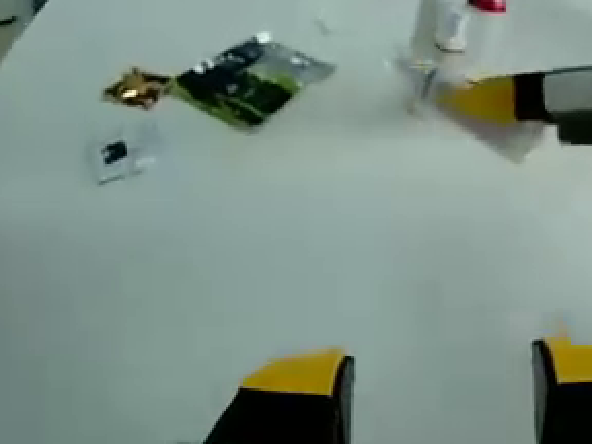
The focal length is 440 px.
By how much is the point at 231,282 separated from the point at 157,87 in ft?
0.784

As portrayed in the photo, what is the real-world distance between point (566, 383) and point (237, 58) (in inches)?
18.04

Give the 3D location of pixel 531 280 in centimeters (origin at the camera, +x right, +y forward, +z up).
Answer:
(17.0, 28.9, -4.9)

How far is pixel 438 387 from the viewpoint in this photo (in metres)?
0.237

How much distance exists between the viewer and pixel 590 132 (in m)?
0.183

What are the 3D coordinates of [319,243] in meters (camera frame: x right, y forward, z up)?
(0.016, 0.308, -0.015)

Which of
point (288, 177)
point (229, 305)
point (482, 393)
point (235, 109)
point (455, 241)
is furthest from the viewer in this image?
point (235, 109)

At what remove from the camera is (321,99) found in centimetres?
42.9

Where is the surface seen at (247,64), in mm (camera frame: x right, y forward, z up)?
(-60, 457, 166)

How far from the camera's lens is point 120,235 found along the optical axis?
11.82 inches

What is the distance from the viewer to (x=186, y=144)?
1.208 feet

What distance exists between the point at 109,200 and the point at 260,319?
0.151 meters

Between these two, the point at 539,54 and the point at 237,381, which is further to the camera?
the point at 539,54

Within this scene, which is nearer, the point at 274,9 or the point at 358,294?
the point at 358,294

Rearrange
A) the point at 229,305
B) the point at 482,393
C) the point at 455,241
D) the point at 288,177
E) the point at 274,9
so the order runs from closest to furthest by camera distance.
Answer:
1. the point at 482,393
2. the point at 229,305
3. the point at 455,241
4. the point at 288,177
5. the point at 274,9

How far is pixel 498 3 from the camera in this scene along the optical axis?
1.157 ft

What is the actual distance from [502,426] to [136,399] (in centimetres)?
20.8

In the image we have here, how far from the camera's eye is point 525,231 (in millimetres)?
322

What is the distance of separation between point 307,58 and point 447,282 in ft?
1.037

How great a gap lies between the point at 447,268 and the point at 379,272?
0.050m

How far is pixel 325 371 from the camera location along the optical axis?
0.104 meters

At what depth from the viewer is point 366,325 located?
0.266 meters
